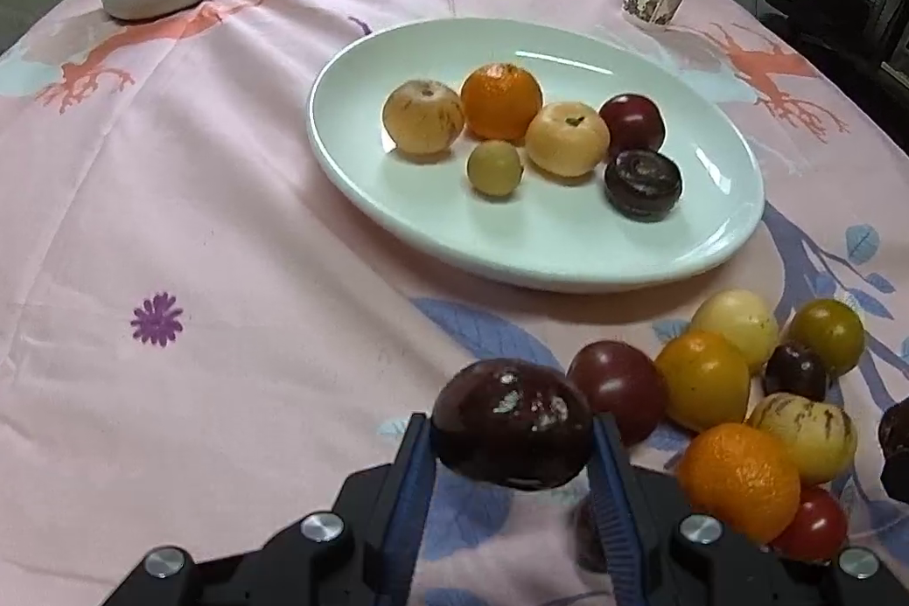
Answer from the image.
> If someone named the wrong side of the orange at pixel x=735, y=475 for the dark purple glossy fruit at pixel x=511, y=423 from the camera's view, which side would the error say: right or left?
right
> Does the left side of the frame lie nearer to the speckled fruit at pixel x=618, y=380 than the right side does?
no
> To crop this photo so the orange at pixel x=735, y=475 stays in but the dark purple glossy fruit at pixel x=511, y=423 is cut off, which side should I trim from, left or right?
left
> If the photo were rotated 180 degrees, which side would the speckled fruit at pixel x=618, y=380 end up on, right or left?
left
